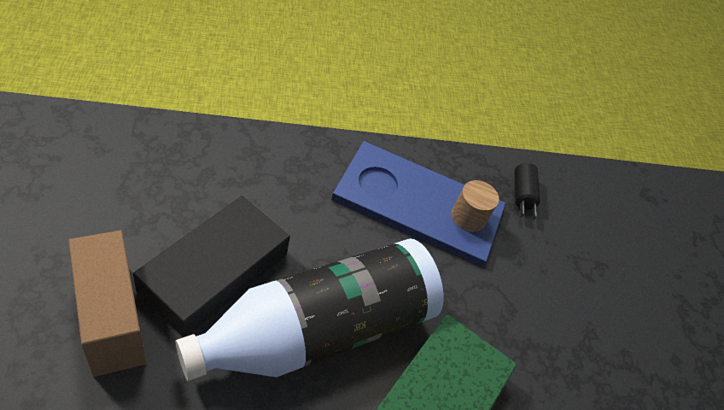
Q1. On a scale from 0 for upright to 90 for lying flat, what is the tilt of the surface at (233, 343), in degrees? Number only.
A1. 53

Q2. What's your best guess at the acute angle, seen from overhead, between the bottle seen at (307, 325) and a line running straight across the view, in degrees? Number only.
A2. 26

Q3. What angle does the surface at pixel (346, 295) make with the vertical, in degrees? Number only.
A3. 77

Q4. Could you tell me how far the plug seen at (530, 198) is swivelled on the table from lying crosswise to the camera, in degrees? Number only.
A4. 83

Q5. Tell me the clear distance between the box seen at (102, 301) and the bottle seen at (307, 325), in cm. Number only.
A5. 2.3

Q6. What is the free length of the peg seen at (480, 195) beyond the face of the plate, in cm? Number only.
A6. 3.5

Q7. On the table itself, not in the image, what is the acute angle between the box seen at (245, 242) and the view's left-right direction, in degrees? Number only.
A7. 50

